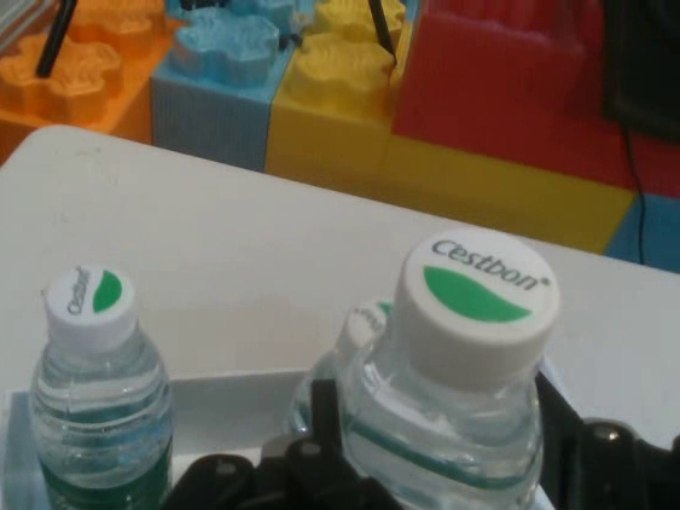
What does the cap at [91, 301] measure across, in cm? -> 3.1 centimeters.
